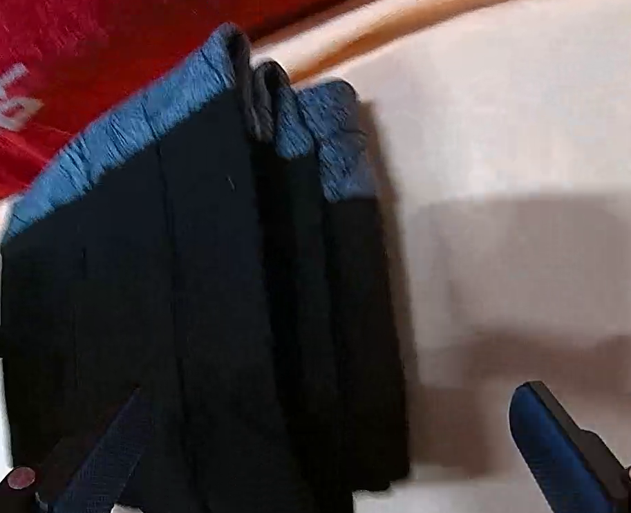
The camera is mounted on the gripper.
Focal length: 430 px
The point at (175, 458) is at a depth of 5.4 inches.
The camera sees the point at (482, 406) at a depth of 5.6 inches.
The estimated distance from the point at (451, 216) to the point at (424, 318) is 1.6 inches.
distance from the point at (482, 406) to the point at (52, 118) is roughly 12.7 inches
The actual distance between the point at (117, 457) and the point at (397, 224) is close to 5.0 inches.
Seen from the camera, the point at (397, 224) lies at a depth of 6.5 inches.
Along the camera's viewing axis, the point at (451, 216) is 6.0 inches out.
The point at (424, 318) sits 6.1 inches from the camera.
